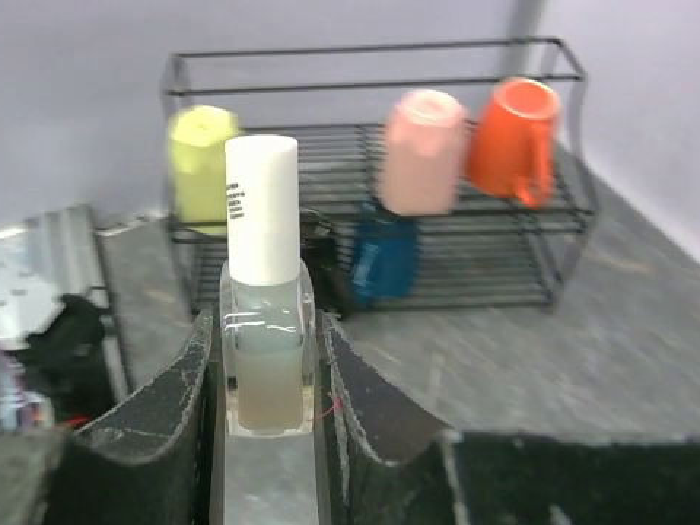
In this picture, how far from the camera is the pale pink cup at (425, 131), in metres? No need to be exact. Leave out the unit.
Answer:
0.53
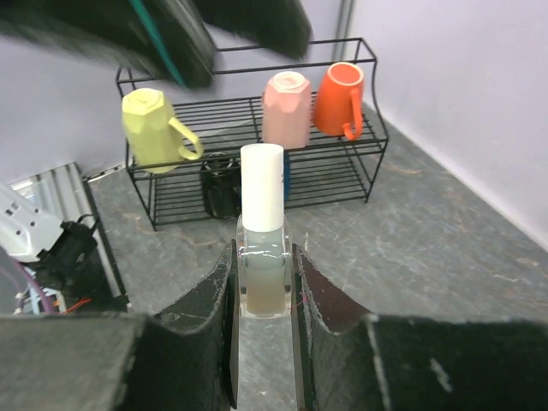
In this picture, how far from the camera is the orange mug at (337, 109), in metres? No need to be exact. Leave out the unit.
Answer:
0.56
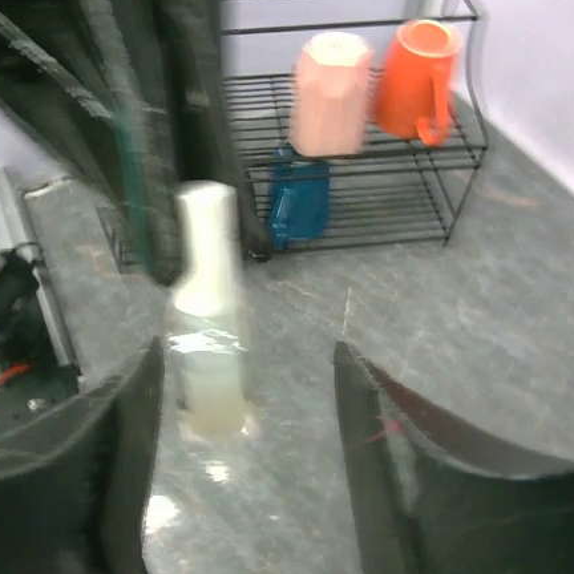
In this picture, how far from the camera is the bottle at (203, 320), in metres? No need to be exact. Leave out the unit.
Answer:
0.13
